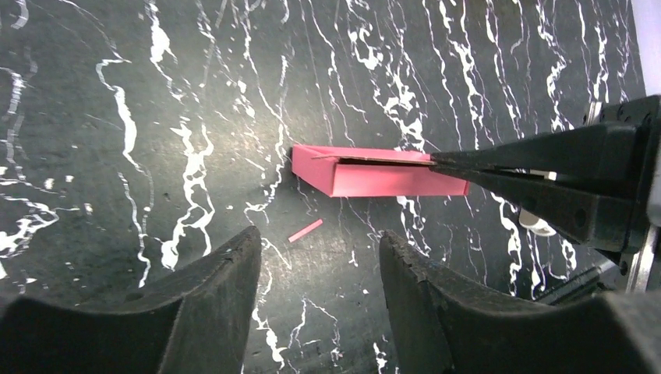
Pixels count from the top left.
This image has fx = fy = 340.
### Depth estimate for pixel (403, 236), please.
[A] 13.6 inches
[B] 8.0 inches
[A] 13.6 inches

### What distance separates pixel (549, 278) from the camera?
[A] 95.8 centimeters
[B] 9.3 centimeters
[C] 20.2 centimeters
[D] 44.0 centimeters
[D] 44.0 centimeters

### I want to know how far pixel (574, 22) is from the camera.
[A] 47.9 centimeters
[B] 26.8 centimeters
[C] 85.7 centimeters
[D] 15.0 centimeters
[A] 47.9 centimeters

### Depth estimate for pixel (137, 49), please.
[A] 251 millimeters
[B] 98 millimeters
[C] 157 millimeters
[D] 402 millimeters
[A] 251 millimeters

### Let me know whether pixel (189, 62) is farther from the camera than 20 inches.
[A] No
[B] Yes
[A] No

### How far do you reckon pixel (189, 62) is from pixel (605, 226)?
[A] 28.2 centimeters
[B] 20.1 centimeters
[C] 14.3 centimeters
[A] 28.2 centimeters

